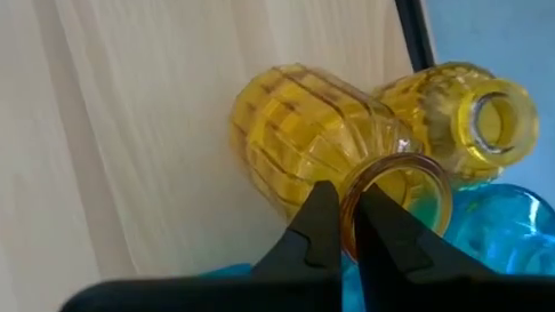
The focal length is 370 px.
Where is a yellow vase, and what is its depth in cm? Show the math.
Pixel: (466, 111)
Edge pixels: (429, 69), (512, 164)
Apparent size = √((512 − 429)² + (164 − 69)²) = 126 px
Actual size ≈ 5.5 cm
Distance from the camera = focal length × actual size ÷ apparent size = 370 × 5.5 ÷ 126 = 16.2 cm
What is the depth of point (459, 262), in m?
0.064
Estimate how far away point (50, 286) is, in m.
0.231
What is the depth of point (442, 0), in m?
1.244
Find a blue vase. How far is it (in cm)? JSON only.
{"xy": [506, 228], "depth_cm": 16.6}
